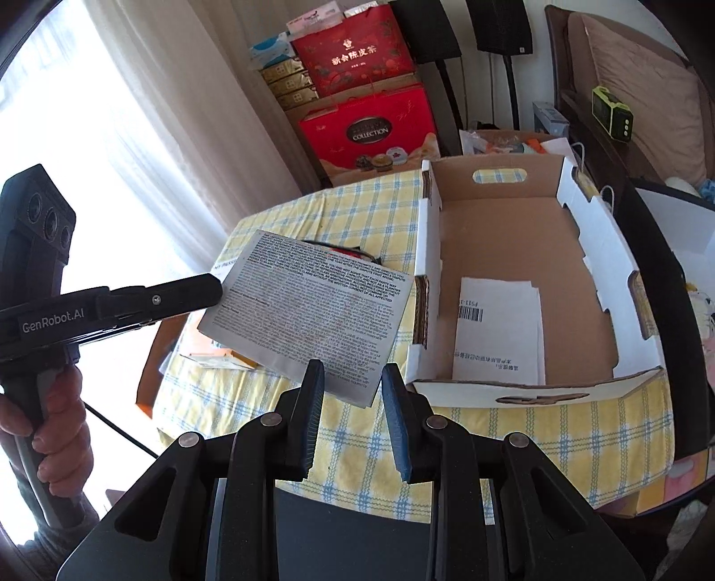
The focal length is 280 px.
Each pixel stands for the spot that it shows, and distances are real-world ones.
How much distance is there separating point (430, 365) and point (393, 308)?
2.56 inches

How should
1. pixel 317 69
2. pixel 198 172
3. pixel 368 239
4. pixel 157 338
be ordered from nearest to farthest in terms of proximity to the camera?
pixel 368 239 < pixel 198 172 < pixel 157 338 < pixel 317 69

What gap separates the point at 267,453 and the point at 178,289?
0.097 m

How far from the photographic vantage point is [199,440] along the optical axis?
0.063 m

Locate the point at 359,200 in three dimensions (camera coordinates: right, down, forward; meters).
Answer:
(0.012, -0.141, 0.382)

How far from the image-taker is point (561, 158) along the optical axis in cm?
21.4

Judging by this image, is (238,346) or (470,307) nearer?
(238,346)

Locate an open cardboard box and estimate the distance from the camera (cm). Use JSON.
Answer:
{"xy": [427, 268], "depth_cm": 19.8}

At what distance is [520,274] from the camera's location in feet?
0.733

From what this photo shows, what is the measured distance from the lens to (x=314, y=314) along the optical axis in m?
0.136

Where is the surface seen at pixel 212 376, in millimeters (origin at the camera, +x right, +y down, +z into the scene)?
(-166, 95, 291)

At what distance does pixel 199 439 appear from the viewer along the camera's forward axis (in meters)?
0.064

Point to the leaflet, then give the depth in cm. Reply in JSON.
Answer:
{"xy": [313, 313], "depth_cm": 13.6}

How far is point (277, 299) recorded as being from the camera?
0.463ft

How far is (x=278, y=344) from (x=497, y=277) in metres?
0.204

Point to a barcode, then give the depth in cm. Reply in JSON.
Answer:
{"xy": [471, 314], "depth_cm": 21.3}

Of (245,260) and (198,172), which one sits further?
(198,172)

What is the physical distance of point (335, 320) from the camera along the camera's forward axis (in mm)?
135

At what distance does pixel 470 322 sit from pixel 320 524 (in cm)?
20.8

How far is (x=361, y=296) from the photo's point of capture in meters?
0.140
